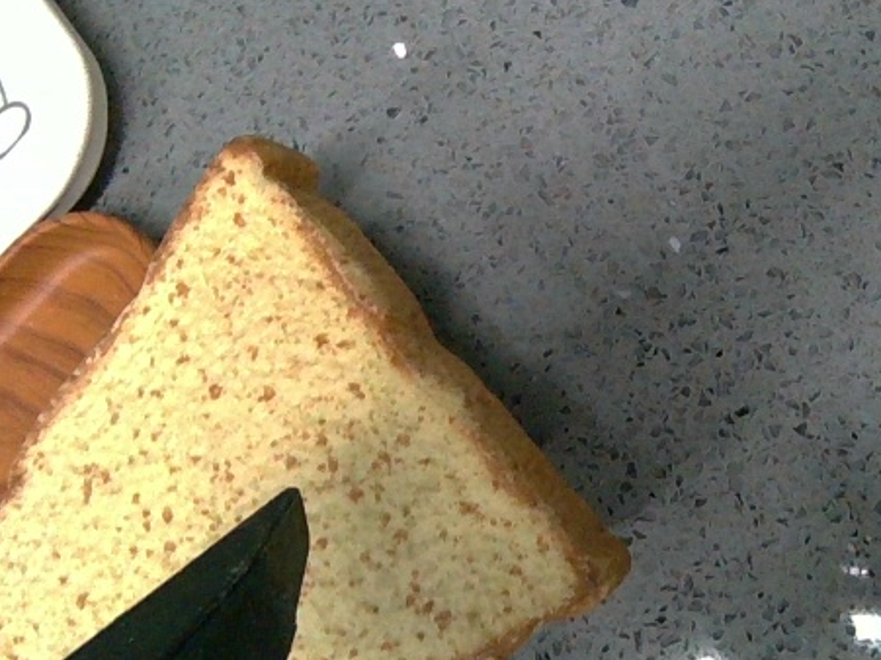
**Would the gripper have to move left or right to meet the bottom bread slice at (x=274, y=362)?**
Left

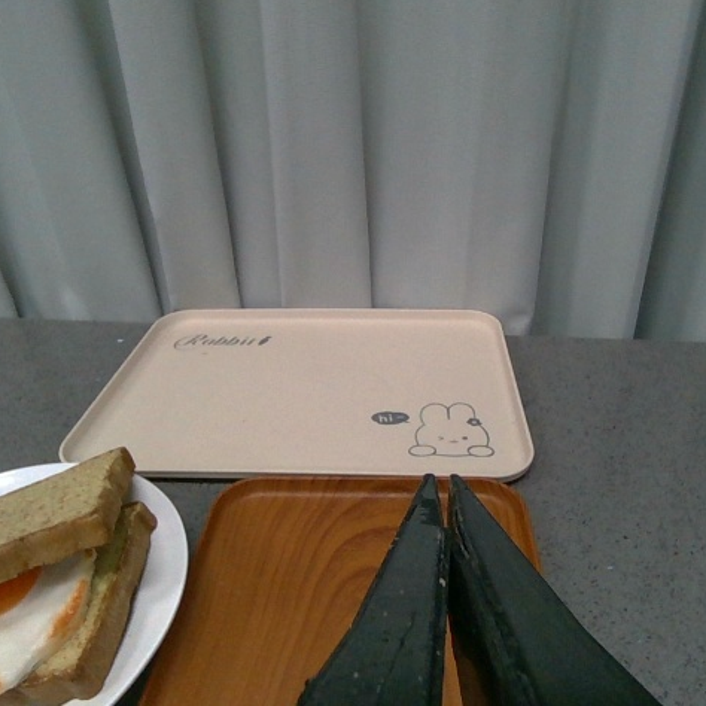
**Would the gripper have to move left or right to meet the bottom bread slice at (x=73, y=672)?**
Left

